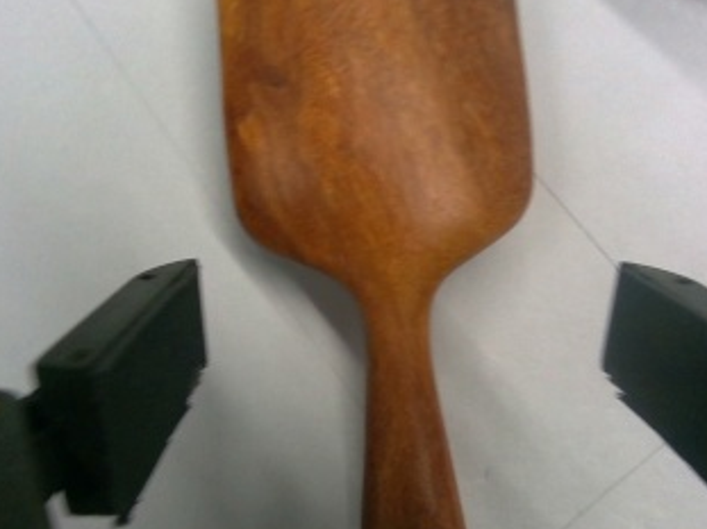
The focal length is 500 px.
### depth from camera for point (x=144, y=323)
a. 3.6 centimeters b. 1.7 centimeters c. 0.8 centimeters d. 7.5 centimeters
d

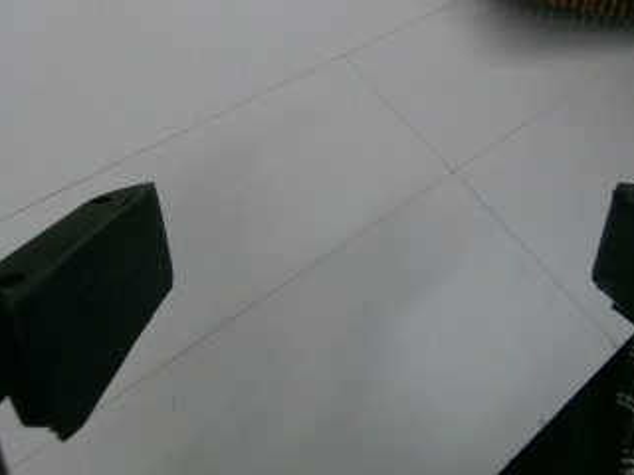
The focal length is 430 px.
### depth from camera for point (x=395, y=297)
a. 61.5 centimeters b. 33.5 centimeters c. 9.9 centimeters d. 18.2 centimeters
d

